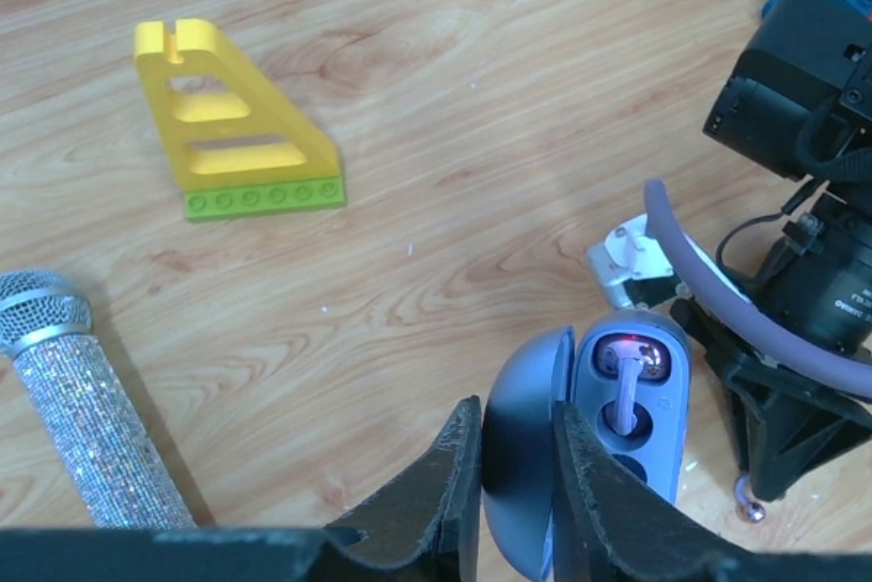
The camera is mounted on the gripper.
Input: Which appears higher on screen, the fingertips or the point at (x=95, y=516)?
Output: The fingertips
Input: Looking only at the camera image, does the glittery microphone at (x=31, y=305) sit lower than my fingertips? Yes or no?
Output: No
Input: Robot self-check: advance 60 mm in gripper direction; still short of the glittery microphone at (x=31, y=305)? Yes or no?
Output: Yes
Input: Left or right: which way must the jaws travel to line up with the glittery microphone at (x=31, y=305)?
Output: left
